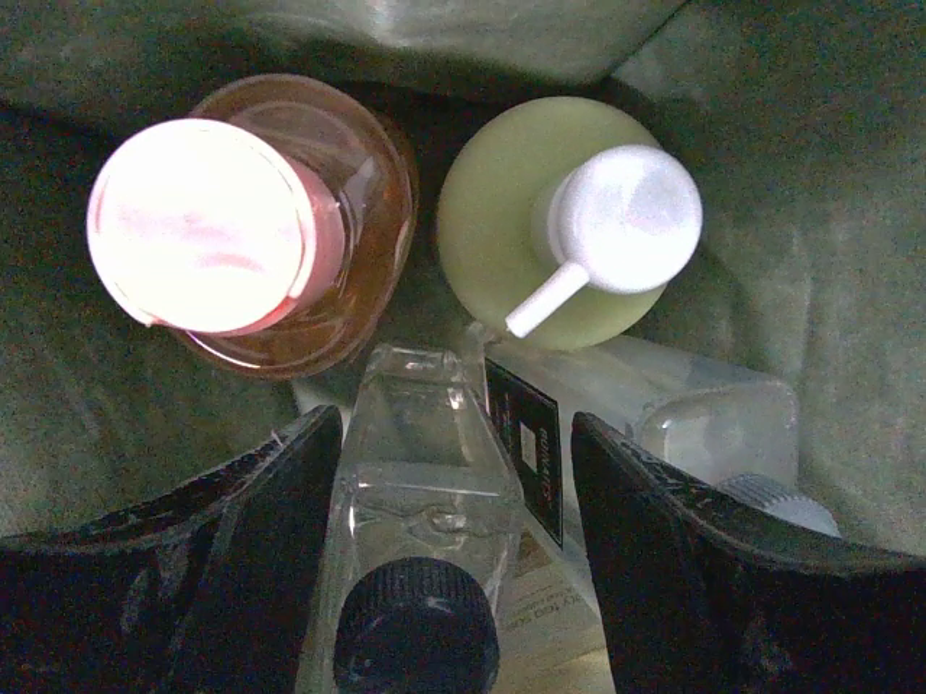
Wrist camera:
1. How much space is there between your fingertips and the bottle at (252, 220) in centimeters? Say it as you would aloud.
nine centimetres
